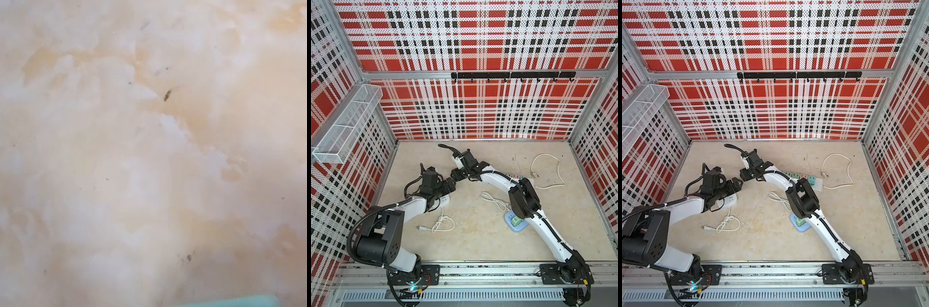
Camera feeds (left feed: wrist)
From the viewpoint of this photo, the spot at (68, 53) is 0.168 metres away.
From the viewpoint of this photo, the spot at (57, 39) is 0.173 metres away.
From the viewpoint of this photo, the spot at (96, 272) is 0.127 metres away.
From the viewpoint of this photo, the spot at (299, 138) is 0.109 metres away.
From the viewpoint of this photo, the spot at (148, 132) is 0.136 metres away.
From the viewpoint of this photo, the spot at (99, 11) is 0.167 metres away.
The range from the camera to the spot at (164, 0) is 0.152 metres.
